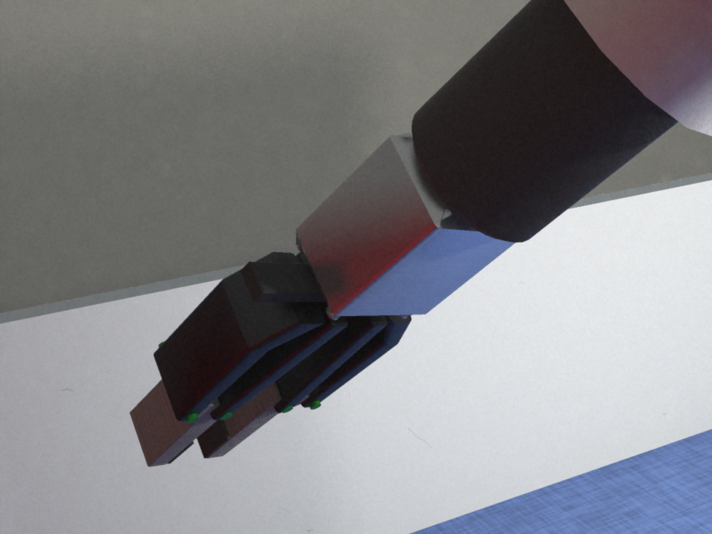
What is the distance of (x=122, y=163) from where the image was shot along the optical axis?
2384 mm

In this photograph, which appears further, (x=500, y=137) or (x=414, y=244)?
(x=414, y=244)

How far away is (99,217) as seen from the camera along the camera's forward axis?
2.404 meters

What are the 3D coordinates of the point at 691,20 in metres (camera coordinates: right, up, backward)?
(0.077, 0.056, -0.230)

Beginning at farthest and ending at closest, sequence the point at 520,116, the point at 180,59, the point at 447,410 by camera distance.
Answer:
the point at 180,59 → the point at 447,410 → the point at 520,116

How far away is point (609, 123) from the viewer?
0.847 feet

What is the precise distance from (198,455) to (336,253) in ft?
1.496

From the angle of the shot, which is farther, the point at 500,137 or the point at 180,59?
the point at 180,59

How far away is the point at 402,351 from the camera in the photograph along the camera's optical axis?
2.595 feet

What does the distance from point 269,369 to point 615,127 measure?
0.471 feet

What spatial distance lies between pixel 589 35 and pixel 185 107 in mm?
2217

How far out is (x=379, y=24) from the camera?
8.169 feet

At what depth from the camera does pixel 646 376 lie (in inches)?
36.59

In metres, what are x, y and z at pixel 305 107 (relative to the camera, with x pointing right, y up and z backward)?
(-0.124, 0.396, -2.491)

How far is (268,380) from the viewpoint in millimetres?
343

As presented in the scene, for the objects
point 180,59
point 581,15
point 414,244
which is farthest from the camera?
point 180,59

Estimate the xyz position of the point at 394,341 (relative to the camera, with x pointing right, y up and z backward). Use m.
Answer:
(0.014, -0.027, -0.364)

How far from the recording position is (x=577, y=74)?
0.831 ft

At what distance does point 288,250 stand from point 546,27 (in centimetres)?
234.0

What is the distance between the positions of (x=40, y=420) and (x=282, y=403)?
1.142ft

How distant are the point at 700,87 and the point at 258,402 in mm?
208

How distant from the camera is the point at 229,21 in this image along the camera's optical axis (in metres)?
2.368
